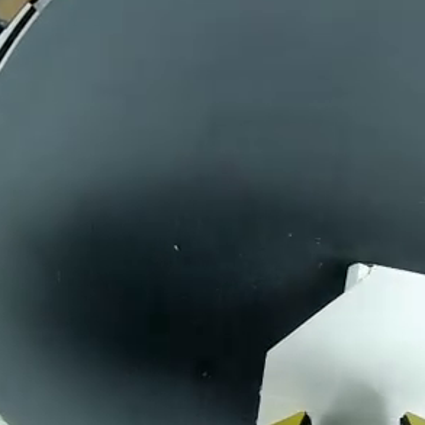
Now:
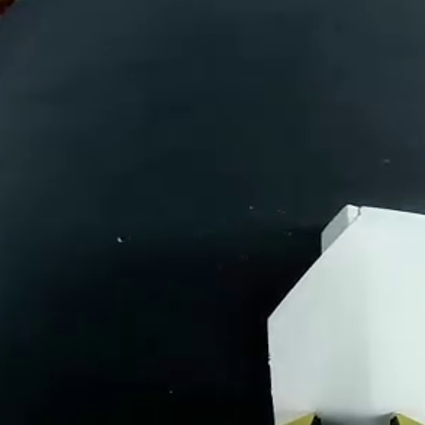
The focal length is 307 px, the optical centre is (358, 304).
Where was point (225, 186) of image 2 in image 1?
[271, 213]
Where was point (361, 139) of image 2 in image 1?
[404, 180]
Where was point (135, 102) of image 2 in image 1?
[199, 113]
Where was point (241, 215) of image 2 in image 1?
[281, 241]
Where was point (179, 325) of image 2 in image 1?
[218, 323]
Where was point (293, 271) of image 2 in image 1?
[317, 297]
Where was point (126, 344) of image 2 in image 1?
[175, 328]
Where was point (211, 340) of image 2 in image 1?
[241, 339]
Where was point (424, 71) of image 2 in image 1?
out of view
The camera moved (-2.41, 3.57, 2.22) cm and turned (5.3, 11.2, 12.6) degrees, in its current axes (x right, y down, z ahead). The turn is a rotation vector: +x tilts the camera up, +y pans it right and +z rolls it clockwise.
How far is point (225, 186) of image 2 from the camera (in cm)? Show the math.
In image 1: (271, 213)
Lens distortion: too large to triangulate
Depth by eye ≈ 13.2 cm
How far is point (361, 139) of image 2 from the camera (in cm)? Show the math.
In image 1: (404, 180)
Lens distortion: too large to triangulate
Depth by eye ≈ 16.1 cm
